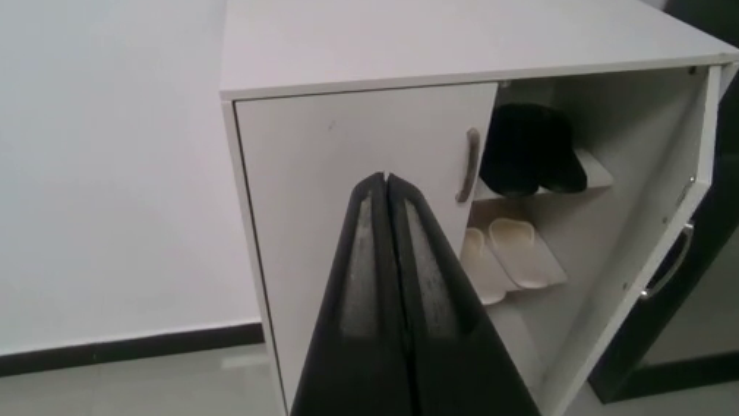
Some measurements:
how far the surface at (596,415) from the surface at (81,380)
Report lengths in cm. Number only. 101.1
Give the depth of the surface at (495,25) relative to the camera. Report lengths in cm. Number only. 47.8
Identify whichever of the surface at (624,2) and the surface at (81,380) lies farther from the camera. surface at (81,380)
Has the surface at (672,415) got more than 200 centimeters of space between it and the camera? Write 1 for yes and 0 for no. 0
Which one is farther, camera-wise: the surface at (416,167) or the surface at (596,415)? surface at (596,415)
